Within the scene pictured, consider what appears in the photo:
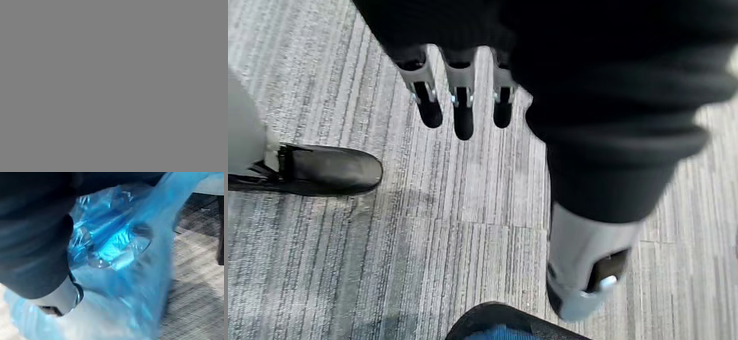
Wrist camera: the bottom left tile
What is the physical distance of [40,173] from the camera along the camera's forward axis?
9.1 cm

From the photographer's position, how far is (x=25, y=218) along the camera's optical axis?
0.10 m

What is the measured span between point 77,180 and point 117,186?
0.211 ft

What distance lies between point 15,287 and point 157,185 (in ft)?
0.57

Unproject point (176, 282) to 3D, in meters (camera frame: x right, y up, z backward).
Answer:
(0.141, -0.060, -0.376)

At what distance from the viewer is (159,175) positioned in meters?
0.14

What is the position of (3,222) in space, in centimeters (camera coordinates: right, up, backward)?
(-7.1, 2.2, -9.3)

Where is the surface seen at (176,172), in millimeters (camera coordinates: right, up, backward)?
(64, 84, -168)

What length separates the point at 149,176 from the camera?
14.1cm

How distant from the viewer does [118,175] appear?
4.77 inches

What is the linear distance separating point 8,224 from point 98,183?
0.07 metres

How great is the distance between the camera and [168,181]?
17.0 centimetres

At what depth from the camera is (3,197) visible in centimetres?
8.5

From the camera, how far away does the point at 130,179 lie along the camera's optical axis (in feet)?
0.44

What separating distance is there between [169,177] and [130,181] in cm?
5.4

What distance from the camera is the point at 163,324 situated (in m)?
0.34
